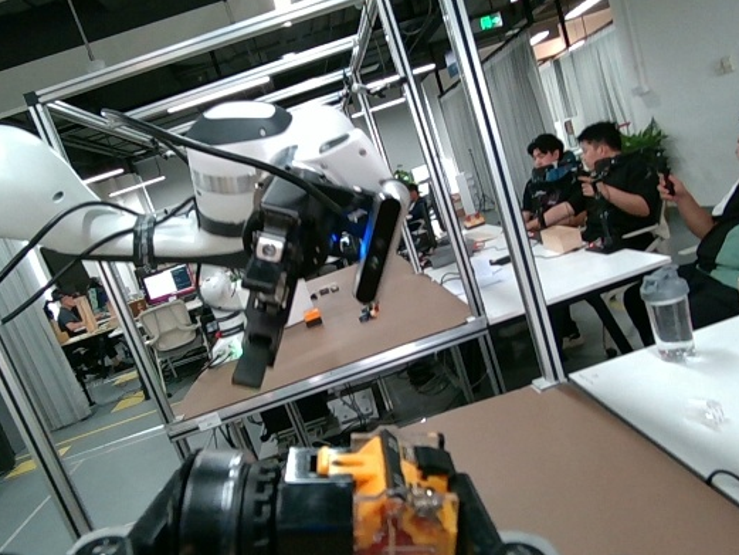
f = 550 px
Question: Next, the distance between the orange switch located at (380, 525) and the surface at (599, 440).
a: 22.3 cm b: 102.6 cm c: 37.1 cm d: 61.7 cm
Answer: b

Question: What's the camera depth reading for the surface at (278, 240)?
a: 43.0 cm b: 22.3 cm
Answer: a

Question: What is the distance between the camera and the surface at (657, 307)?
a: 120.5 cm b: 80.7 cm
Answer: a

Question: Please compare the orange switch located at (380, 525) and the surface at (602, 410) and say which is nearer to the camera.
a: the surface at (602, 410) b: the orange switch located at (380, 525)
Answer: b

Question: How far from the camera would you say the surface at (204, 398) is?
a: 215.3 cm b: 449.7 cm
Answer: a

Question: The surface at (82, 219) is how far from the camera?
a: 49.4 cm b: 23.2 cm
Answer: a

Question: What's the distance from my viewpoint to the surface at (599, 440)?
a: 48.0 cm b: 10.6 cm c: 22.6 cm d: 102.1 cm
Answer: d

